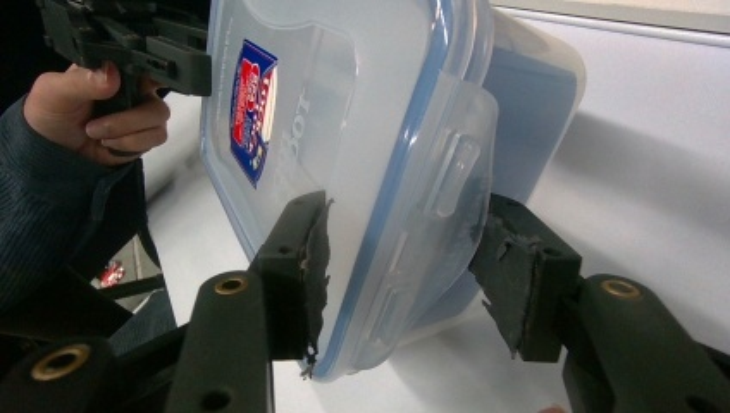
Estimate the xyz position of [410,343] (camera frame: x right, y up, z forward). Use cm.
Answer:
(2.1, -6.1, 16.6)

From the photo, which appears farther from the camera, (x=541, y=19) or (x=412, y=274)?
(x=541, y=19)

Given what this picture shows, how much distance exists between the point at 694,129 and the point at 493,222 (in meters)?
0.124

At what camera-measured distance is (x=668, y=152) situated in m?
0.149

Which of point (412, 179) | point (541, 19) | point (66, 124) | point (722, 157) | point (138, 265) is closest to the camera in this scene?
point (412, 179)

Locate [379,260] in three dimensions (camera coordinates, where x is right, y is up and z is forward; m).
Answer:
(0.003, -0.012, 0.083)

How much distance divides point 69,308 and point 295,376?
33.6 centimetres

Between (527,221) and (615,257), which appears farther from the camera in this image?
(615,257)

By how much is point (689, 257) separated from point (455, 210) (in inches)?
4.11

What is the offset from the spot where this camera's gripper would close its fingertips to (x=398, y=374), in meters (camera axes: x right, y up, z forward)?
(0.006, -0.066, 0.049)

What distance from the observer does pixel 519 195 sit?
0.112 metres

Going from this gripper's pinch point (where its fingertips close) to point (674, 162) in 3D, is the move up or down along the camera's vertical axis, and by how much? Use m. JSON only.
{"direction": "up", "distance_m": 0.024}

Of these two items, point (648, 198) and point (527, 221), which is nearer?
point (527, 221)

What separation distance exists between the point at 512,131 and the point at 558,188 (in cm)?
8.7

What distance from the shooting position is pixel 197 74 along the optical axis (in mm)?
207

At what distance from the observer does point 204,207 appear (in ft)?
1.017

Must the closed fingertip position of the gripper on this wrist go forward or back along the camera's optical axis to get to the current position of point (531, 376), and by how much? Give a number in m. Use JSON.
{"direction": "forward", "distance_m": 0.024}

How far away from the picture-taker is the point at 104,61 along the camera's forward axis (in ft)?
0.714

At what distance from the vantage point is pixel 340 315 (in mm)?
93

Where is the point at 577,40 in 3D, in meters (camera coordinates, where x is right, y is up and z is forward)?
(0.114, 0.089, 0.199)

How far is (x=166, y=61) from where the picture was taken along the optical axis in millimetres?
201

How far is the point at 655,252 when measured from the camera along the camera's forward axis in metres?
0.134

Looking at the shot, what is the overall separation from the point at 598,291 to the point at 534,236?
0.59 inches

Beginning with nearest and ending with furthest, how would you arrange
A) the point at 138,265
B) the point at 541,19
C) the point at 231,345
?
the point at 231,345, the point at 541,19, the point at 138,265

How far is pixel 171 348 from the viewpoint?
0.211 ft

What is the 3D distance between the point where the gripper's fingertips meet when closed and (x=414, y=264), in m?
0.028
